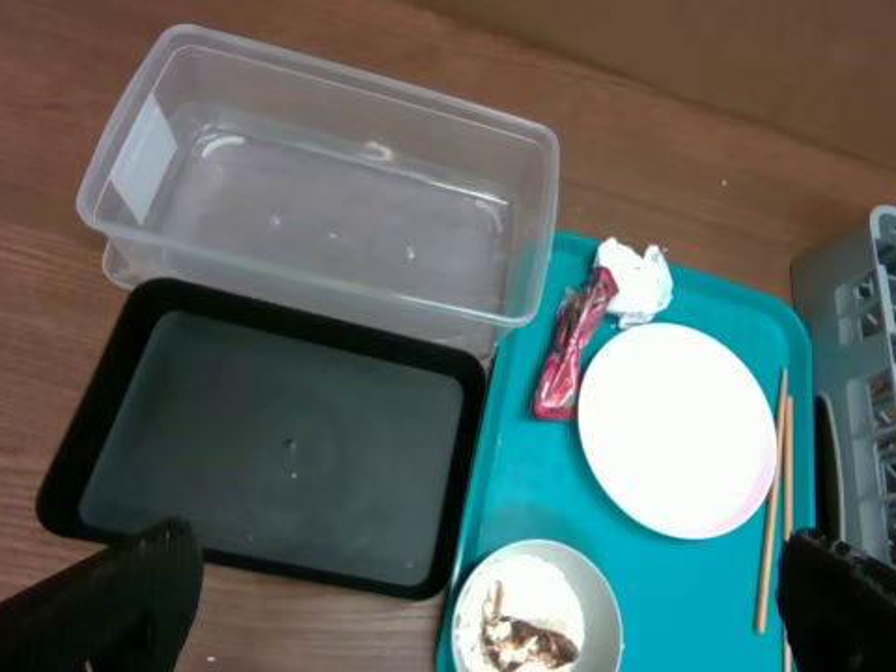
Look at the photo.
From the camera's view, relative to the black tray located at <277, 420>, the pale plate located at <674, 417> is on the right.
With the black tray located at <277, 420> as the reference, the red wrapper located at <585, 307> lies to the right in the picture.
Vertical direction in the photo, the red wrapper located at <585, 307> to the pale plate located at <674, 417>: down.
Vertical direction in the photo, the black tray located at <277, 420> to the red wrapper located at <585, 307>: up.
